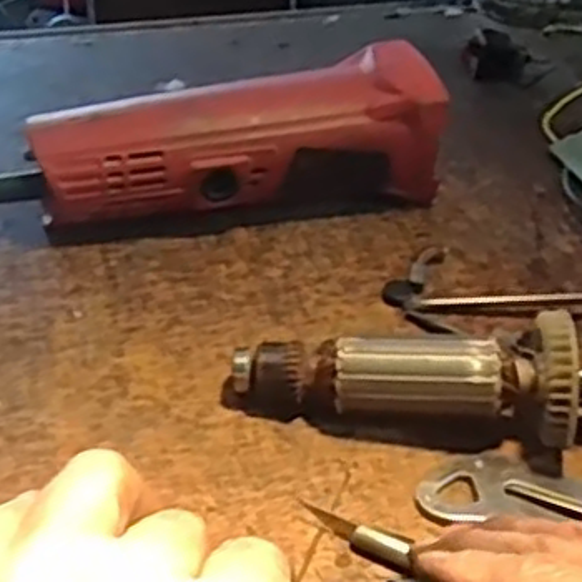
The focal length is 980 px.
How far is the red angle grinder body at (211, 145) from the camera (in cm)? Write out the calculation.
Opposite edges: (24, 138), (447, 113)
Actual size ≈ 20.9 cm
Apparent size = √((447 − 24)² + (138 − 113)²) = 424 px
Depth = focal length × actual size ÷ apparent size = 980 × 20.9 ÷ 424 = 48.3 cm
